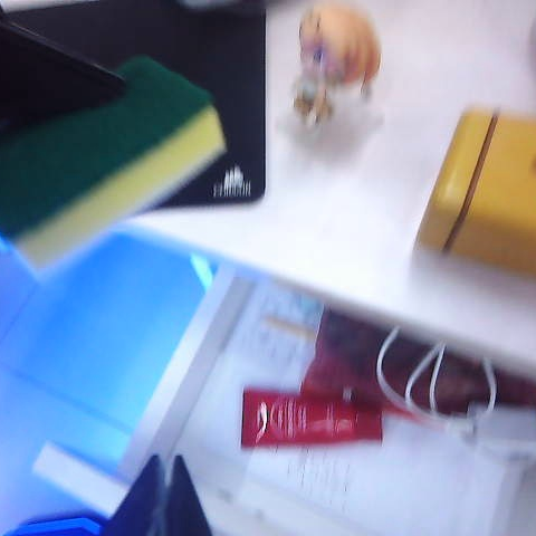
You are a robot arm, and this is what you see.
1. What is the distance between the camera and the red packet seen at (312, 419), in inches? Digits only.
17.5
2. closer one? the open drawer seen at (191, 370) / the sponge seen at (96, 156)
sponge
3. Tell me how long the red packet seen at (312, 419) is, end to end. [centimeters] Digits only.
12.0
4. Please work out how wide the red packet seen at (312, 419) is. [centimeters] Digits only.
4.1
